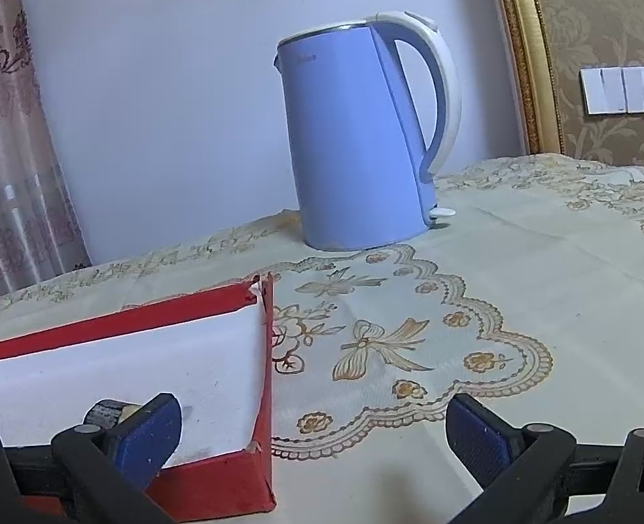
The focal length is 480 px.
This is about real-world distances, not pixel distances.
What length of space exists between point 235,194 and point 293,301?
0.855 meters

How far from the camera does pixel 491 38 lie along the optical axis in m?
0.919

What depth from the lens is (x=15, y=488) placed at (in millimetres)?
63

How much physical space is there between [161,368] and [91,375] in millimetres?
61

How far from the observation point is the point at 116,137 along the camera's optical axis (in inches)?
47.91

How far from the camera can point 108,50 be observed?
1.131 meters

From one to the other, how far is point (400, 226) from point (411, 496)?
13.53 inches

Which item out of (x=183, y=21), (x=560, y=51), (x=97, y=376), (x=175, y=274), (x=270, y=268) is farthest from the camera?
(x=183, y=21)

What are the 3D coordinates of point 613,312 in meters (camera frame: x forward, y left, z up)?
(0.272, -0.186, -0.030)

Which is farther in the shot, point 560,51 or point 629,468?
point 560,51

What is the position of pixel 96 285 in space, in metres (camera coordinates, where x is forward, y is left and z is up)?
(0.570, 0.283, -0.027)

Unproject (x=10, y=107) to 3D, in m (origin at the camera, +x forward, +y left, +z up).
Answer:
(1.157, 0.893, 0.458)

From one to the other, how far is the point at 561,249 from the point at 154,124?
1.081m

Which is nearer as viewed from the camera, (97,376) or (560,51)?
(97,376)

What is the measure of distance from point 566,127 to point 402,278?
26.12 inches

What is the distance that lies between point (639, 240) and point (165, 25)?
44.50 inches

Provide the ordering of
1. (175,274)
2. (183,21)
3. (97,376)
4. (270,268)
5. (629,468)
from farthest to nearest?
(183,21), (175,274), (270,268), (97,376), (629,468)

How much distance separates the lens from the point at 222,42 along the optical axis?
107.2cm

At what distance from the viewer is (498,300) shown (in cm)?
32.6

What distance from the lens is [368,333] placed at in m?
0.319

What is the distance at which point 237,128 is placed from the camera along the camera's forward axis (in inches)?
45.15

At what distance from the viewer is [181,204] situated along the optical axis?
49.09 inches

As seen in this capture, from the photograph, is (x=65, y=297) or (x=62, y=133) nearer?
(x=65, y=297)
